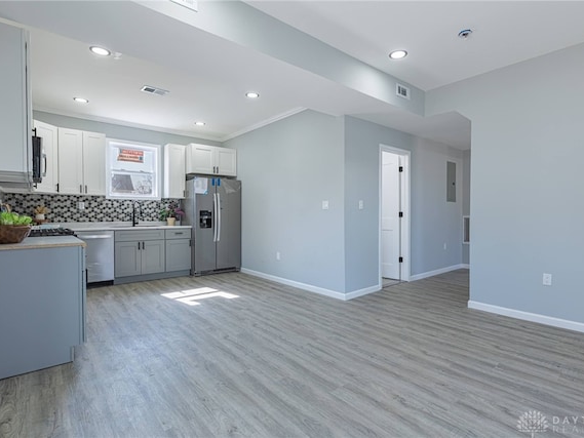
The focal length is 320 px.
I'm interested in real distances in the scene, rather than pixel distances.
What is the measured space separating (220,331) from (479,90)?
3.78 meters

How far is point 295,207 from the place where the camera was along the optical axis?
4778 millimetres

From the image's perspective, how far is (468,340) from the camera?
8.99 ft

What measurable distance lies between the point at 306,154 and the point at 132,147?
322cm

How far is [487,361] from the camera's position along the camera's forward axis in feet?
7.66

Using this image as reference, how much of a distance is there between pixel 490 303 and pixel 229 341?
284 centimetres

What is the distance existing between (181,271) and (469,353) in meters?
4.55

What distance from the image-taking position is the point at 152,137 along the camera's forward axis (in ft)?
19.0

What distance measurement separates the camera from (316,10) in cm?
247

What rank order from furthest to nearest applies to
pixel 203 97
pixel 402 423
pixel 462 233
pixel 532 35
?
pixel 462 233, pixel 203 97, pixel 532 35, pixel 402 423

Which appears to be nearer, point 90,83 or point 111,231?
point 90,83

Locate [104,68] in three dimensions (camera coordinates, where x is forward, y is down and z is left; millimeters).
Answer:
(3450, -1591, 1975)

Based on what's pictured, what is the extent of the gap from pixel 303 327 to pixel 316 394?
1.13 meters

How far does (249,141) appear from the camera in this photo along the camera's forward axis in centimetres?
574

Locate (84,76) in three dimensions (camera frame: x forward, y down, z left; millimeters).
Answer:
(3665, -1595, 2311)

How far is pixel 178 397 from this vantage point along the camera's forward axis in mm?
1940

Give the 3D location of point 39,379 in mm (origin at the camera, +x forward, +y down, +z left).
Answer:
(2179, 1058, 1666)

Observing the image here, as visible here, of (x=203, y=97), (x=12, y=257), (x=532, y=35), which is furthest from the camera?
(x=203, y=97)

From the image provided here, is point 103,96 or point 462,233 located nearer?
point 103,96

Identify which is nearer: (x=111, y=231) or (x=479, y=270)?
(x=479, y=270)

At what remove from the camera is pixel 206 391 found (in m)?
2.01

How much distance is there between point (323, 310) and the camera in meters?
3.64

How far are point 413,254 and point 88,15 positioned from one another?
488 cm
